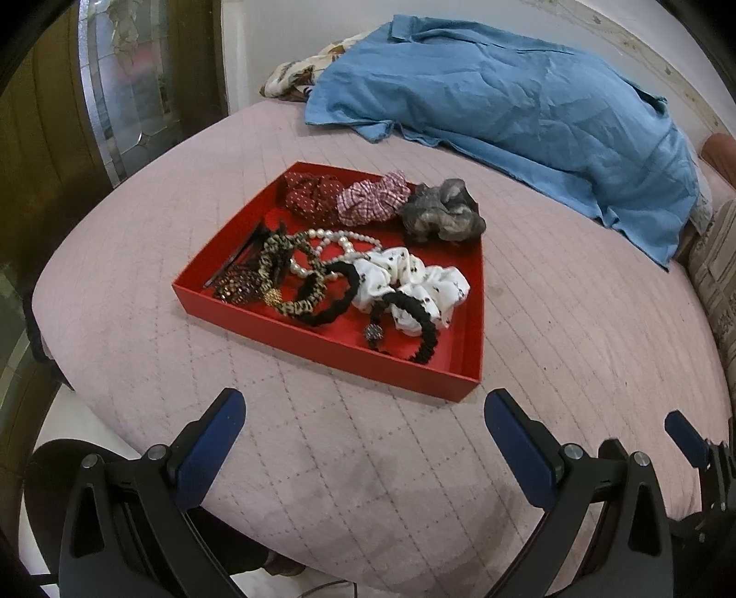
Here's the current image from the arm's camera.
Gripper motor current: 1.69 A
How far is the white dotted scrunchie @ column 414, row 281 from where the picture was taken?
about 225 millimetres
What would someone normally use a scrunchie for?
A scrunchie is normally used to tie back hair.
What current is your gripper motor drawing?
1.69 A
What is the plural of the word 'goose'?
Geese
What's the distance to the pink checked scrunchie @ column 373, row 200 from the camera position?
about 264 millimetres
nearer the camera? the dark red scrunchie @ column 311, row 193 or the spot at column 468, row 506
the spot at column 468, row 506
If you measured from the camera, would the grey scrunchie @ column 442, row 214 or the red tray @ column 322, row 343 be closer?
the red tray
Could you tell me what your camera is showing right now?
It shows a collection of hair accessories in an open container on a pale quilted surface, with a blue cloth lying behind it.
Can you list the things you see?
I see a red tray, several scrunchies and hair ties, a string of pearl-like beads, a blue cloth and a pale quilted cover.
